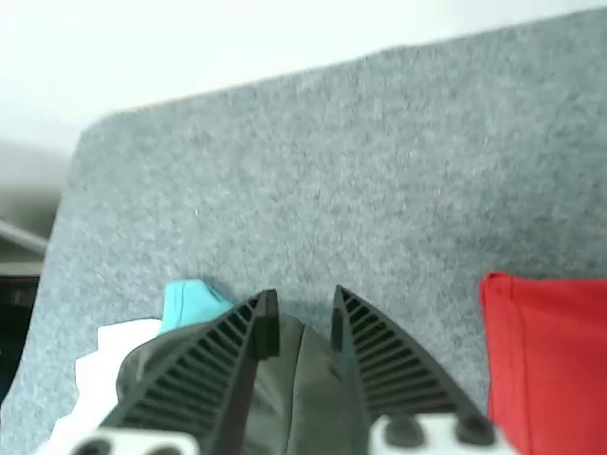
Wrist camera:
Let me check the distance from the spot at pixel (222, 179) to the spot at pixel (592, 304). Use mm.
~290 millimeters.
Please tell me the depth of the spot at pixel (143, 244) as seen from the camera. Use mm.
~397 millimeters.
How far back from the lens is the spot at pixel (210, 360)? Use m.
~0.099 meters.
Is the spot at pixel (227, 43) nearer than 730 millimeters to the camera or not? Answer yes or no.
Yes.
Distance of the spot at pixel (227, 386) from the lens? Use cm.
~9.2 centimeters.
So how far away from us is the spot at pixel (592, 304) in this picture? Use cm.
~24.7 centimeters.
